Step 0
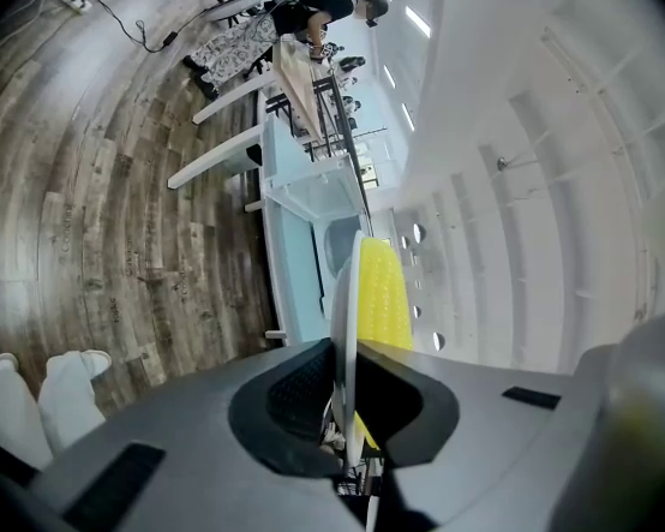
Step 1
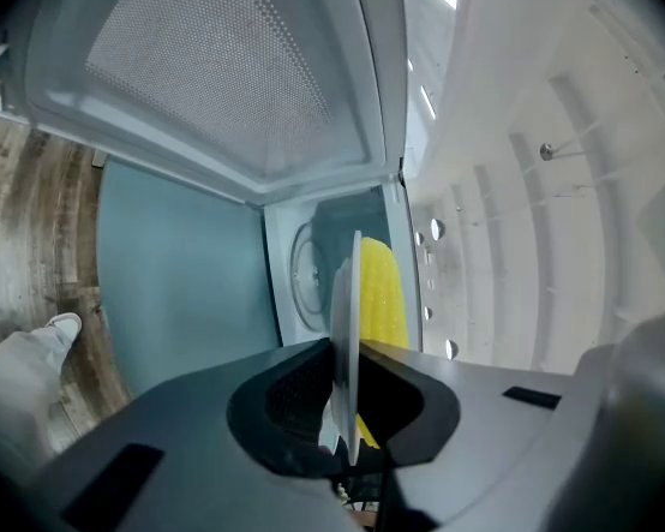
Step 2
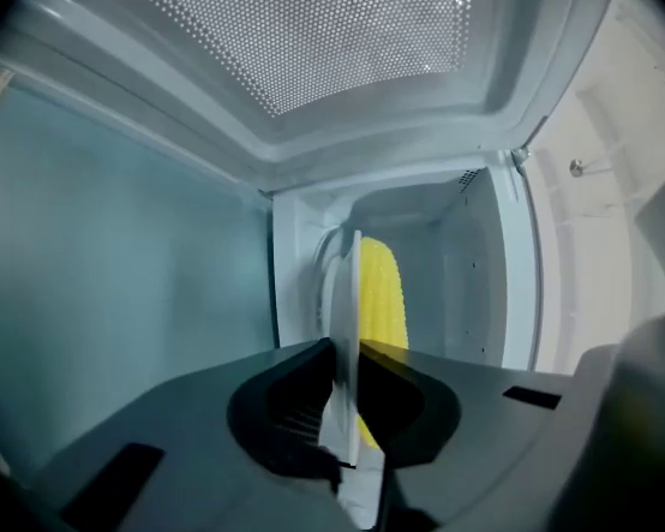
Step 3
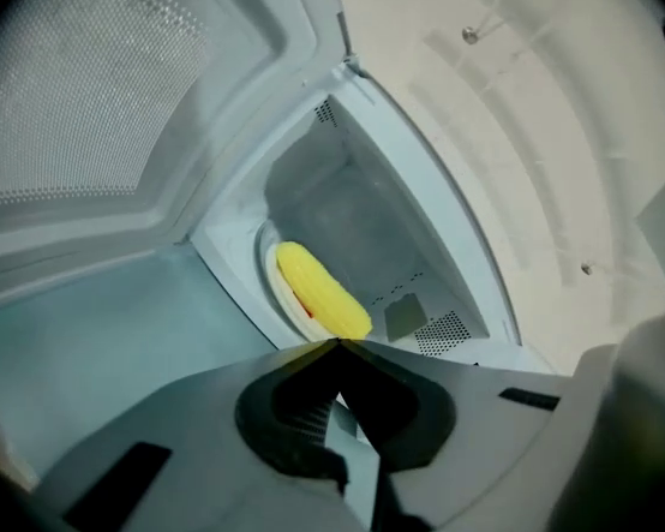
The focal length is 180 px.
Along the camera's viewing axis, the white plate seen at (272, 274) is 0.7 ft out.
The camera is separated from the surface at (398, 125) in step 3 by 0.4 ft.
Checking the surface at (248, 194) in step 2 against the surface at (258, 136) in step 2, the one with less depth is the surface at (258, 136) in step 2.
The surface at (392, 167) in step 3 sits 0.4 ft from the camera.
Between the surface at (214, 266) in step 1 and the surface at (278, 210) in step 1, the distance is 0.5 ft.
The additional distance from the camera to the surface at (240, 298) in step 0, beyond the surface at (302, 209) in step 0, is 2.3 ft.
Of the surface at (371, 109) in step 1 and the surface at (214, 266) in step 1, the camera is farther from the surface at (214, 266) in step 1.
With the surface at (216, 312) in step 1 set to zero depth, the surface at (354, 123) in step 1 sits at -0.3 ft.
